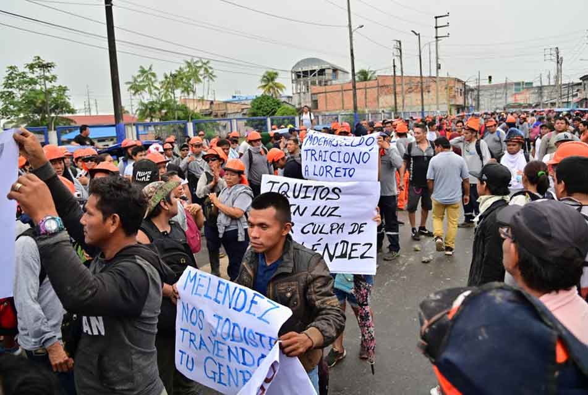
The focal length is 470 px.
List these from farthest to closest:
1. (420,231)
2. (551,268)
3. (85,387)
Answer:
1. (420,231)
2. (85,387)
3. (551,268)

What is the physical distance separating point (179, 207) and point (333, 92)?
69719 millimetres

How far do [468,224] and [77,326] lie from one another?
8.57 metres

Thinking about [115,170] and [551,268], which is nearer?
[551,268]

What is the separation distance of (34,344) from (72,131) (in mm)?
15030

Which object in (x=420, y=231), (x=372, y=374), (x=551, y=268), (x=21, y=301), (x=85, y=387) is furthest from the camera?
(x=420, y=231)

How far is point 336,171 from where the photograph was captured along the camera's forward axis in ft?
17.4

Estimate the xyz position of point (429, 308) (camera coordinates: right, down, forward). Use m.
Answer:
(0.37, 0.30, 1.26)

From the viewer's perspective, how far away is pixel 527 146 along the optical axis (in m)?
19.4

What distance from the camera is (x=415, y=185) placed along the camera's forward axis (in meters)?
8.69

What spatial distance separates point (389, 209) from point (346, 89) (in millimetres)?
64721

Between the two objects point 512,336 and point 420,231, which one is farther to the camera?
point 420,231

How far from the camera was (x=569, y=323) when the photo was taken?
1526mm

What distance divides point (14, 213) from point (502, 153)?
999 cm

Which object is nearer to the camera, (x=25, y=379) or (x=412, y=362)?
(x=25, y=379)

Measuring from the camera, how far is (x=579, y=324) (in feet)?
5.02

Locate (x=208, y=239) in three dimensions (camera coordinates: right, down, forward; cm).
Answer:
(-117, 58, 638)

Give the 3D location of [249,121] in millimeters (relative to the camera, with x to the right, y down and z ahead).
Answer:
(-2225, -3785, 23281)

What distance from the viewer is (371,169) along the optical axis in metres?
5.14

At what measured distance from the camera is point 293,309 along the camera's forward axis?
2559mm

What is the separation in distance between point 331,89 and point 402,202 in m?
63.1

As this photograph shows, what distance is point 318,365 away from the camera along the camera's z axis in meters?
2.90

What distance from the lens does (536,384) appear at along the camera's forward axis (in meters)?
1.07
